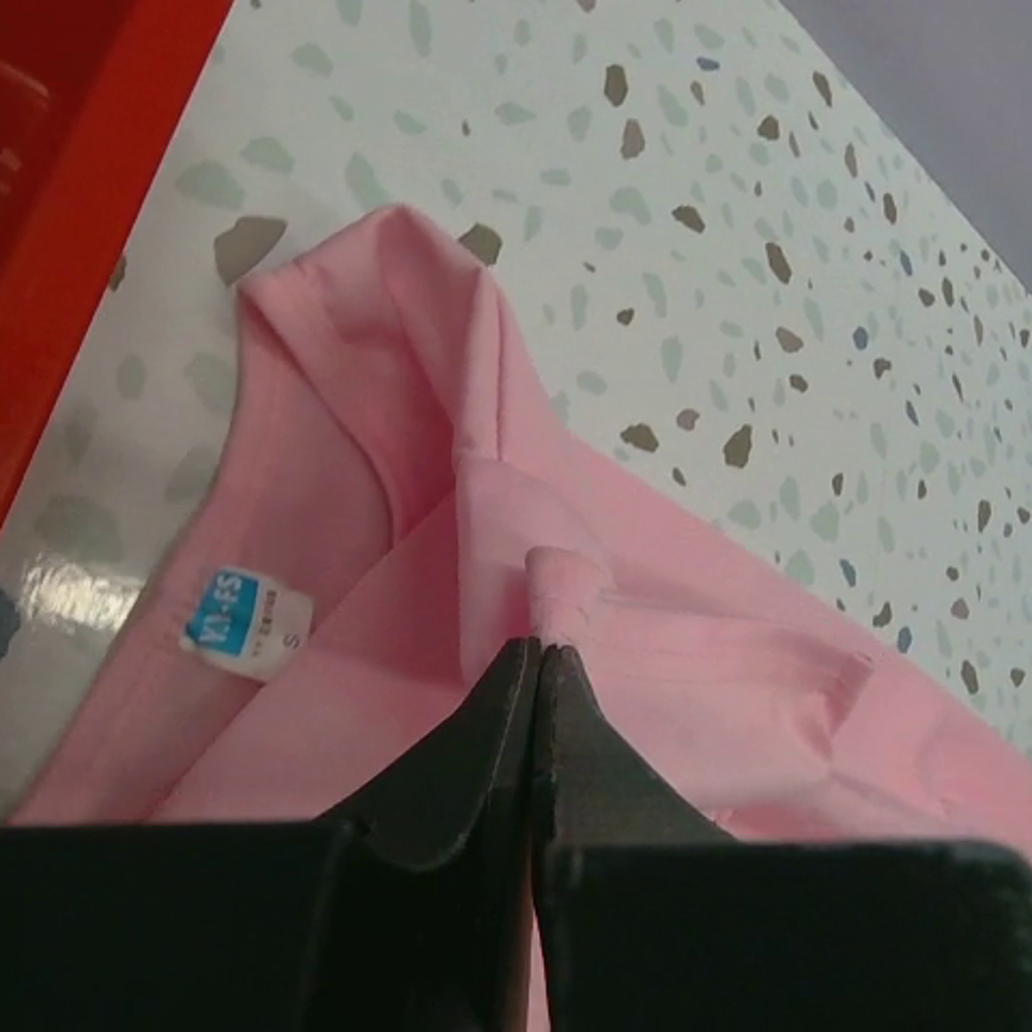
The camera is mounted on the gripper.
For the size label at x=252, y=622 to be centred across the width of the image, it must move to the right.
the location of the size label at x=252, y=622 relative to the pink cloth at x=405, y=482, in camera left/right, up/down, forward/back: 3.5 centimeters to the left, 3.7 centimeters down and 2.2 centimeters back
